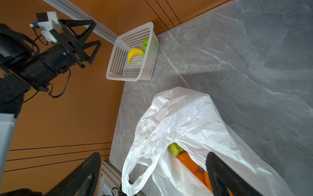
[request] Should the end effector go left or right so it's aligned with the yellow-green fruit at pixel (174, 149)?
[reply] right
[request] Along the gripper's forward direction, how far do the fingertips have left to the yellow-green fruit at pixel (174, 149)? In cm, please. Number only.
[reply] 15.4
